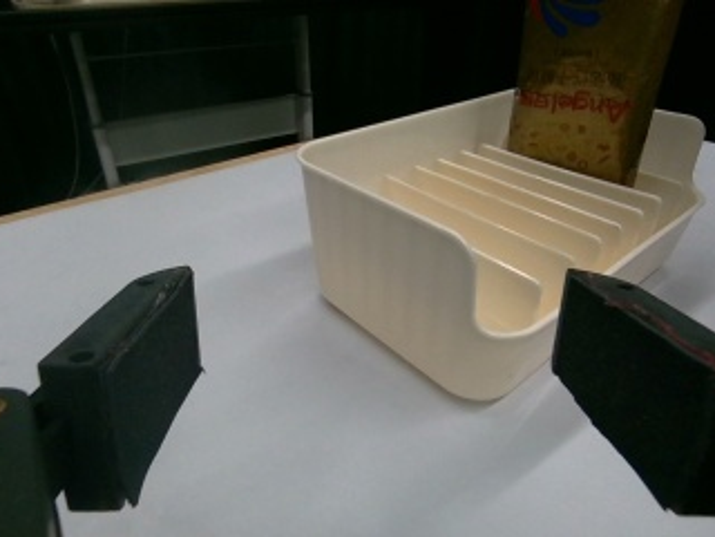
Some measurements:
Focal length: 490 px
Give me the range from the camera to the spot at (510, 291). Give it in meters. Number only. 0.2
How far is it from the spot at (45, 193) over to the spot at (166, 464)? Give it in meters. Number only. 1.6
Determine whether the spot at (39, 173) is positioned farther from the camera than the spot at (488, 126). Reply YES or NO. YES.
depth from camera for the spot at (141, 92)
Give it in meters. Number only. 1.5
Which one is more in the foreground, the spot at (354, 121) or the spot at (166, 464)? spot at (166, 464)
